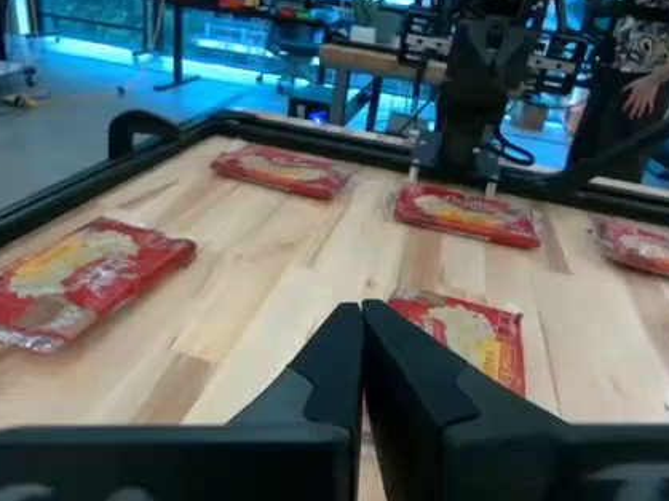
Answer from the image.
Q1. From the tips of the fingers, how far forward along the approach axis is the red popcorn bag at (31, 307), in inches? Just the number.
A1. 8.4

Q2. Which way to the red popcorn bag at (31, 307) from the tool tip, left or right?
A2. left

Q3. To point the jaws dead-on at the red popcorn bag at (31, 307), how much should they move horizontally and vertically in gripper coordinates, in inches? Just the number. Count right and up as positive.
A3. (-7.9, -4.4)

